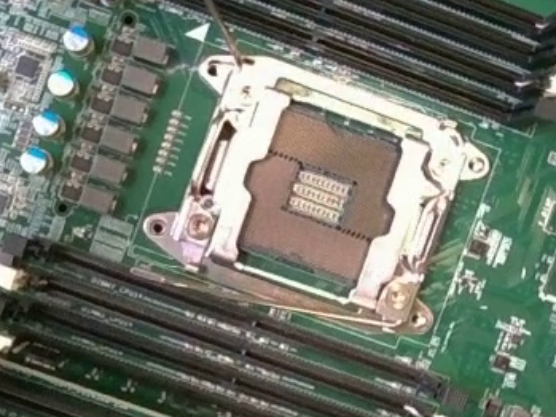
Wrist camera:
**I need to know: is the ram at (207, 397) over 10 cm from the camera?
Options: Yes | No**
Yes

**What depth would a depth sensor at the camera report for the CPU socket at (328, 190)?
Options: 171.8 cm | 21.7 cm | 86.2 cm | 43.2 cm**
21.7 cm

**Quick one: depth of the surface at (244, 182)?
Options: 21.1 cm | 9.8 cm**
21.1 cm

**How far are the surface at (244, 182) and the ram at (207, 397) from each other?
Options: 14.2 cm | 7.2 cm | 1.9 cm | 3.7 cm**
7.2 cm

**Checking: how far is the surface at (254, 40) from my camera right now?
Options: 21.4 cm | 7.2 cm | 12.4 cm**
21.4 cm

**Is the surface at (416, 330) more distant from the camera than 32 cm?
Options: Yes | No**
No

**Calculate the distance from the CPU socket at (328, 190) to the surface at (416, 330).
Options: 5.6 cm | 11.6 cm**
5.6 cm

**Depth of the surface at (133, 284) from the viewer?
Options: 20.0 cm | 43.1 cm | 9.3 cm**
20.0 cm

